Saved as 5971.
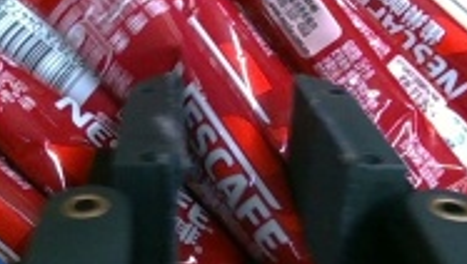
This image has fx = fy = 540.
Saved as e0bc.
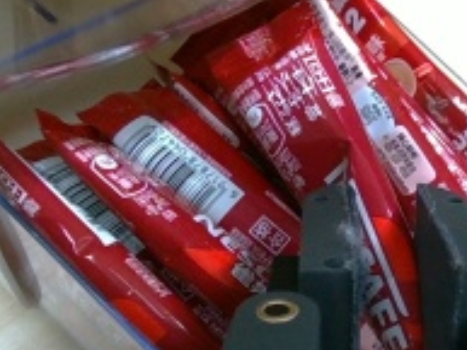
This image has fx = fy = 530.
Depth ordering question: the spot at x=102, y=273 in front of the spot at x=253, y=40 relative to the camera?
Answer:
Yes
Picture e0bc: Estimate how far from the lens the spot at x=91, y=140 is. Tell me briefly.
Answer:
Roughly 0.127 m.
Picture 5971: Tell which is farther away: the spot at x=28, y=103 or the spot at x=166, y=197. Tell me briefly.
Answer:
The spot at x=28, y=103.
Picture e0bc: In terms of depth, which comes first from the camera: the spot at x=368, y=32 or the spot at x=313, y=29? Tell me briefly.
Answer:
The spot at x=313, y=29 is nearer the lens.
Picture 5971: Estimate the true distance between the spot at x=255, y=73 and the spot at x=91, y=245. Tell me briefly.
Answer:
Somewhere around 0.048 m.
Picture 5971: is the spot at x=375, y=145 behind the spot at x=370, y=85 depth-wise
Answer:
No
